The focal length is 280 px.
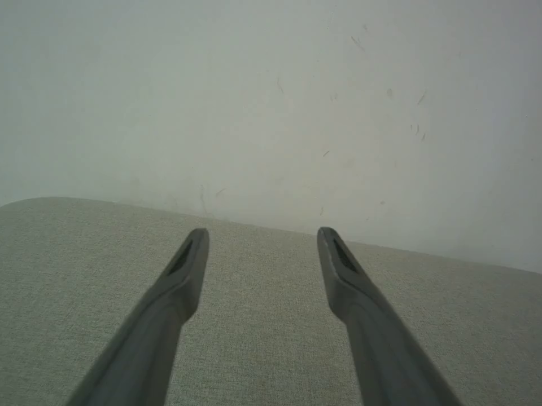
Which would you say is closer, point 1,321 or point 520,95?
point 1,321

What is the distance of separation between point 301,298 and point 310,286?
2.7 cm

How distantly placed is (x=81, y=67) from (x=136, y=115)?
122 mm

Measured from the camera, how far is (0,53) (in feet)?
1.572

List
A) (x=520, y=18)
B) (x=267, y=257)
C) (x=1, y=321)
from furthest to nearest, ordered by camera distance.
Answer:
(x=520, y=18) → (x=267, y=257) → (x=1, y=321)

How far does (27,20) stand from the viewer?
45.6 cm

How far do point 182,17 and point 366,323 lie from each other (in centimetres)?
54.5

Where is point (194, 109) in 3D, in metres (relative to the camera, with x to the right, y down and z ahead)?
(-0.145, -0.178, 0.525)

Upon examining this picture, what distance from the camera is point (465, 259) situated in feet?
2.249

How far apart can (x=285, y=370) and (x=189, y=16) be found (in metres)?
0.527

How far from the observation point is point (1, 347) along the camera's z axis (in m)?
0.224

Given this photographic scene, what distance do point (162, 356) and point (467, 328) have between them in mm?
393

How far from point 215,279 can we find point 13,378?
186 millimetres

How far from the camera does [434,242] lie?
2.171ft

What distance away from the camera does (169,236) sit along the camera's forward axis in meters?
0.402

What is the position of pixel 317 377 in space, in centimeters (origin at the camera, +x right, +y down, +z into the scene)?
(4.0, 15.1, 24.4)

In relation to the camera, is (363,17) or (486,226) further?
(486,226)

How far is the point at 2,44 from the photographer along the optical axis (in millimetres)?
473

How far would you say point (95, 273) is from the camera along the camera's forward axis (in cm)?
31.1

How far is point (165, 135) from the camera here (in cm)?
54.8

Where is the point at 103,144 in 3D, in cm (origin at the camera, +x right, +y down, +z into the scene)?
(-33.7, -11.8, 55.7)

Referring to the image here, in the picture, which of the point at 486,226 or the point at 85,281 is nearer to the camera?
the point at 85,281

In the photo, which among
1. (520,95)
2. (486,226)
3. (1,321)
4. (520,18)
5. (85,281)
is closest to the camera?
(1,321)
